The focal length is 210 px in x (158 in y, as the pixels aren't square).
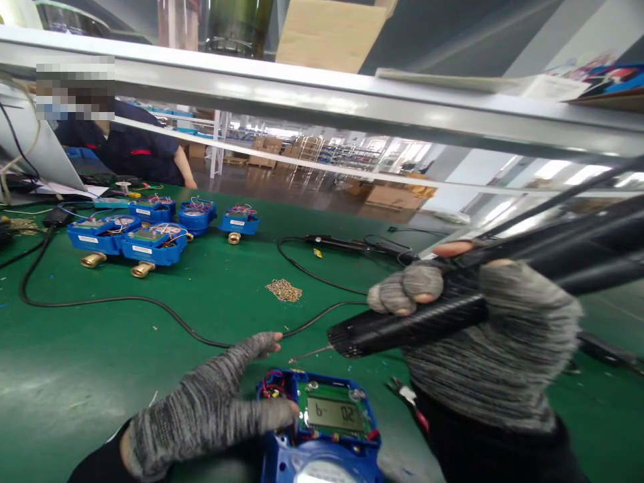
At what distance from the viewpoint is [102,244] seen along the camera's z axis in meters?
0.311

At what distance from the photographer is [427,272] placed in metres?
0.169

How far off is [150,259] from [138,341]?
0.648 feet

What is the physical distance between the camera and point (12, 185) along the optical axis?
507mm

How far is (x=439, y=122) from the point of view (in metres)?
0.348

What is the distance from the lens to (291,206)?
2.002m

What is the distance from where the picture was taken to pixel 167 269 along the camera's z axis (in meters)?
0.408

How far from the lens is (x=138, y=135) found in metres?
0.775

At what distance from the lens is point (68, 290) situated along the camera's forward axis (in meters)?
0.262

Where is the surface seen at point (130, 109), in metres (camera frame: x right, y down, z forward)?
(-0.857, -0.821, 0.725)

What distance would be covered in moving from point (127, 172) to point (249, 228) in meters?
1.007

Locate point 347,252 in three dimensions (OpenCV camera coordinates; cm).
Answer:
(7.3, 4.5, 75.2)

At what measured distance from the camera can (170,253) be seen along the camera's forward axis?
0.352 metres

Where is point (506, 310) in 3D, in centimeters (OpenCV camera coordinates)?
(8.2, 4.3, 13.5)
